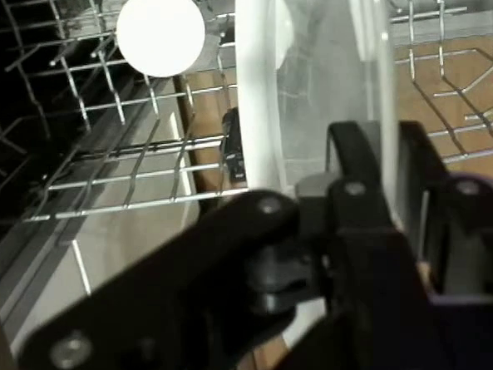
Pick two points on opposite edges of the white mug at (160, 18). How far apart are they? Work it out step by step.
Physical size ≈ 8.2 cm
Endpoints: (115, 30), (202, 8)
Size in pixels = √((202 − 115)² + (30 − 8)²) = 90 px
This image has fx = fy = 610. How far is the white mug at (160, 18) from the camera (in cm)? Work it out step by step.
Depth = focal length × physical size ÷ size in pixels = 610 × 8.2 ÷ 90 = 55.6 cm
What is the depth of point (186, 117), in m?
1.335
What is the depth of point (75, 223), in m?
0.628
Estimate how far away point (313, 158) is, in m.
0.228
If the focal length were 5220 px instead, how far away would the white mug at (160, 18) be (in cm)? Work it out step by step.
Depth = focal length × physical size ÷ size in pixels = 5220 × 8.2 ÷ 90 = 475.6 cm
